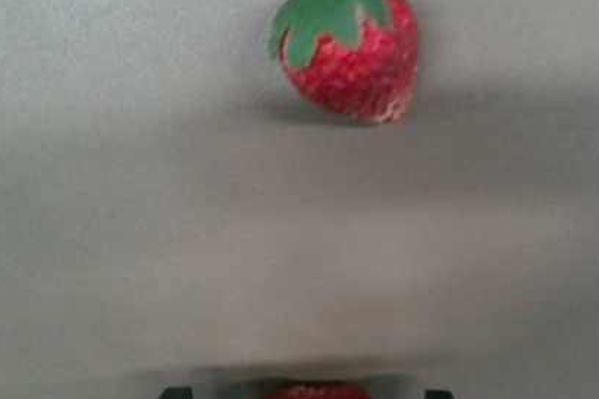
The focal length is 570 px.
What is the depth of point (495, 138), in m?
0.145
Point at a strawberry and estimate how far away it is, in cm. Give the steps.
Position in the image: (344, 34)
Edges: (273, 21), (417, 57)
Apparent size = sqrt((417 - 273)^2 + (57 - 21)^2) = 148 px
Actual size: about 3.1 cm
Depth = focal length * actual size / apparent size = 570 * 3.1 / 148 = 11.9 cm
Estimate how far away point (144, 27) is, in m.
0.137
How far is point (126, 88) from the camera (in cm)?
14.1
